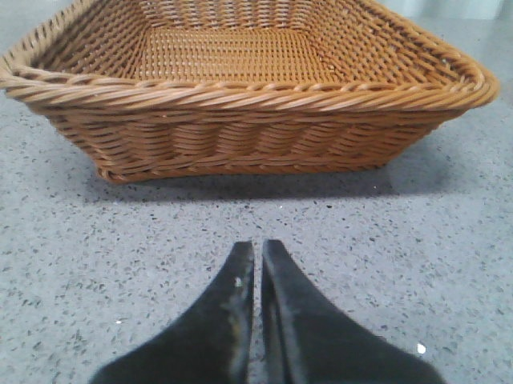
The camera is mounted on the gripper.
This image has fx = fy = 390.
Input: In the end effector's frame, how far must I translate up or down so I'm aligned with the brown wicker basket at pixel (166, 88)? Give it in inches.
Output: Up by 1.9 inches.
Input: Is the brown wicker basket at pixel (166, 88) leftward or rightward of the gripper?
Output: Left.
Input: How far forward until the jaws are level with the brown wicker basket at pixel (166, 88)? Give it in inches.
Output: Roughly 2.8 inches.
